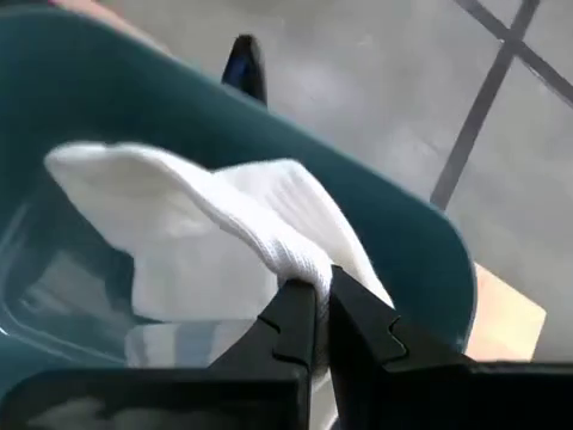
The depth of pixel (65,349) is 25 cm.
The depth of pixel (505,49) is 138 cm.
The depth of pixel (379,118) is 119 cm.
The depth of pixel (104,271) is 26 cm.
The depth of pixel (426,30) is 129 cm.
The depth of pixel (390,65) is 123 cm.
